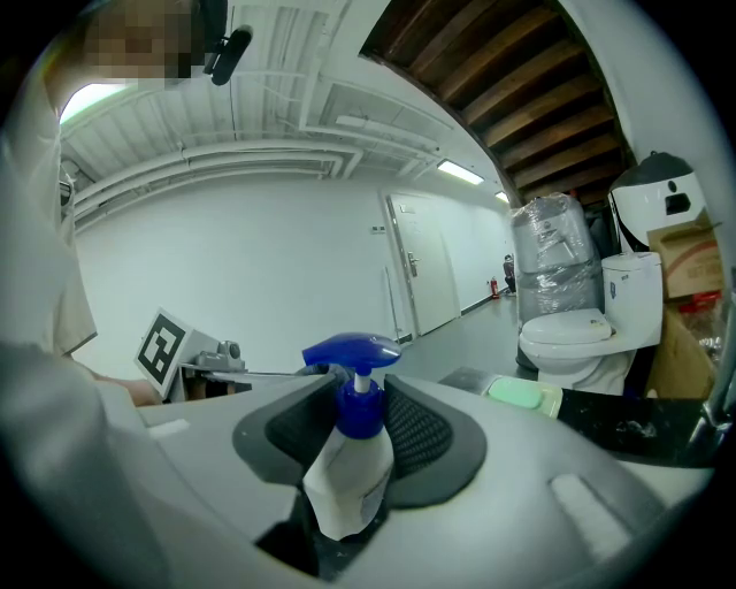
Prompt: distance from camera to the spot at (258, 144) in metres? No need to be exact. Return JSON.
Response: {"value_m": 1.1}

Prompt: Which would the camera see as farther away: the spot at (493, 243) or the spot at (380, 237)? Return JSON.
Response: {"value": "spot at (493, 243)"}

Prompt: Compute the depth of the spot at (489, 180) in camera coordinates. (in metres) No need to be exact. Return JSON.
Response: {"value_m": 2.9}

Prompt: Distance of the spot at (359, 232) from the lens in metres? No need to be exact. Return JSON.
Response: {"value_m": 2.0}

